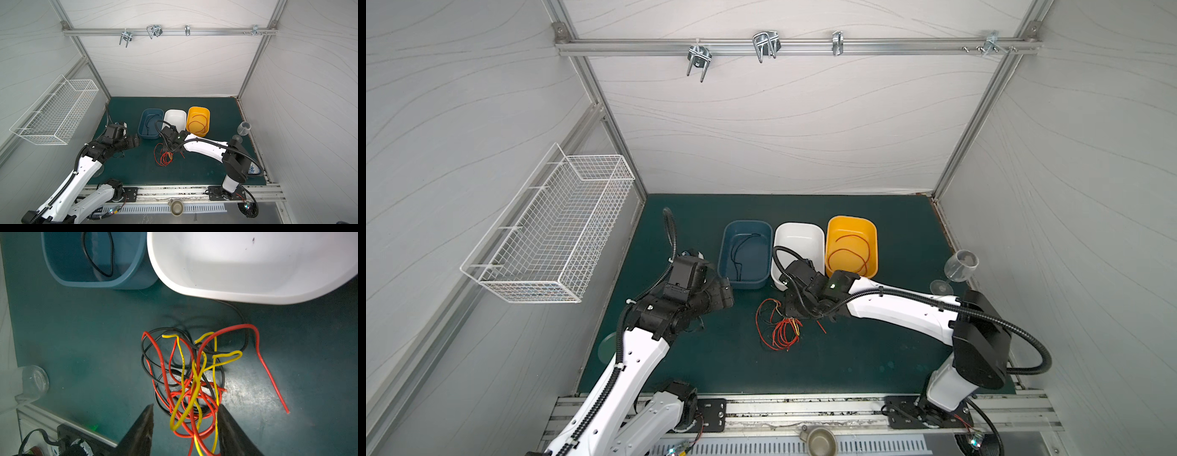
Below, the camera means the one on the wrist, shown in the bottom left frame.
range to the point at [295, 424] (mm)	153
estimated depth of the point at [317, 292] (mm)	83
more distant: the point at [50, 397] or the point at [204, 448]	point at [50, 397]
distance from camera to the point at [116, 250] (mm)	205
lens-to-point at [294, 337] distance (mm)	144
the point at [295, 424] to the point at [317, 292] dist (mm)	152
